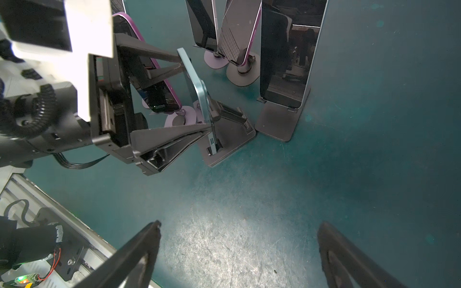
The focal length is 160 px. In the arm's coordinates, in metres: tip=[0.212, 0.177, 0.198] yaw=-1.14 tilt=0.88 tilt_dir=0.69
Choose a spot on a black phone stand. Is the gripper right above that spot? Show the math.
Black phone stand: pixel (232, 139)
Where the gripper would land: (272, 214)
Error right in the image ≈ -0.065 m
Error up in the image ≈ 0.125 m
Image right, in the arm's axes = (cos(yaw), sin(yaw)) = (cos(-1.14), sin(-1.14)) = (0.418, -0.909)
Image up, in the arm's axes = (-sin(yaw), cos(yaw)) = (0.909, 0.418)
Move = error right × image right + error up × image up = -0.065 × (0.418, -0.909) + 0.125 × (0.909, 0.418) = (0.086, 0.111) m
New position = tip + move = (0.212, 0.177) + (0.086, 0.111) = (0.298, 0.288) m
Length of the move = √(0.086² + 0.111²) = 0.140 m
Lined up (within 0.02 m)? 0.140 ≥ 0.02, so no
